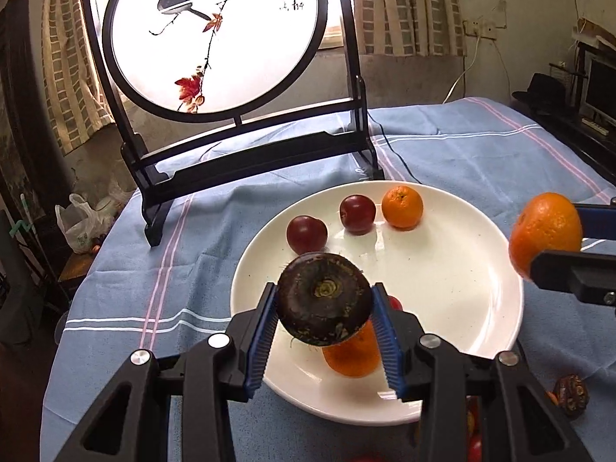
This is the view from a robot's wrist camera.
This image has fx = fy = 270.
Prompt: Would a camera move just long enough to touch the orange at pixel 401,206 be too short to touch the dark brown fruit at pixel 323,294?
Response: no

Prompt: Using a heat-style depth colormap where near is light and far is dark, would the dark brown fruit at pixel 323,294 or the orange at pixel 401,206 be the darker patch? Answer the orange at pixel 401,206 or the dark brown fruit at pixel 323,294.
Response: the orange

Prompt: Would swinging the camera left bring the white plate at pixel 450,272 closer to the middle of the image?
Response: no

